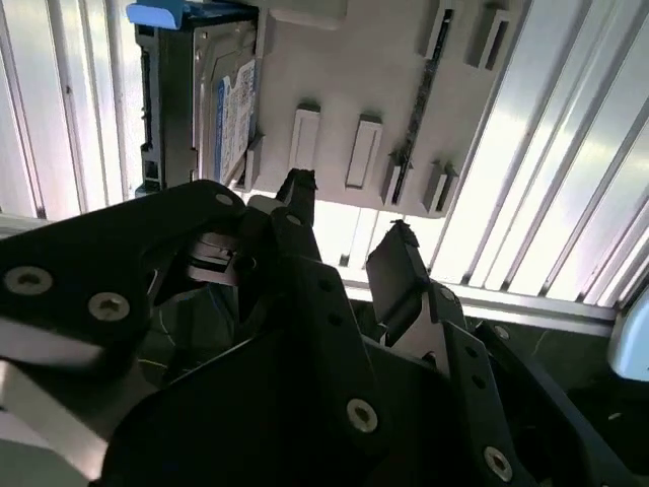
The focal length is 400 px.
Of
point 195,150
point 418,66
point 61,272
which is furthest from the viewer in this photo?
point 418,66

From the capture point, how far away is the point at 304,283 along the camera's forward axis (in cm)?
8.6

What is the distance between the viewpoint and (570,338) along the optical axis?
1.392 ft

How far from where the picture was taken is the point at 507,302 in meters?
0.399

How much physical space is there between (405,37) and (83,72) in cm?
23.7

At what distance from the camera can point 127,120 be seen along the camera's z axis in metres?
0.317

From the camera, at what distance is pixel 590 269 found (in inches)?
14.75

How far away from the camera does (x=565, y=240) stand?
0.360 meters

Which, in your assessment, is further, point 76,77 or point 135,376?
point 76,77

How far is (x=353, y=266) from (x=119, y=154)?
22.5cm

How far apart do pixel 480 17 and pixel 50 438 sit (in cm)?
30.9

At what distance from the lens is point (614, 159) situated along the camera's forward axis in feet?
1.052

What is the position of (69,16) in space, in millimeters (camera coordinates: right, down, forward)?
(-177, -158, 279)

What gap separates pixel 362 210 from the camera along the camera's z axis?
0.351m

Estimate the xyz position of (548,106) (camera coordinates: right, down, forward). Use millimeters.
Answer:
(171, -103, 302)

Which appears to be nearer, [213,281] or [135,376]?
[135,376]

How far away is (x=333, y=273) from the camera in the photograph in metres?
0.094

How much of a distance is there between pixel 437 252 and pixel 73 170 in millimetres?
327

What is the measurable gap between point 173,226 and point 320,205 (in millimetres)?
265

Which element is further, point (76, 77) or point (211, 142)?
point (76, 77)

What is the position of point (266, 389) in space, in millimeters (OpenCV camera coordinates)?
(-10, 26, 71)

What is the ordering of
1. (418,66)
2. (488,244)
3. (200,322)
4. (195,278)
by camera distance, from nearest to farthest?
1. (195,278)
2. (418,66)
3. (488,244)
4. (200,322)

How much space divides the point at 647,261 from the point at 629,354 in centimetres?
9.2
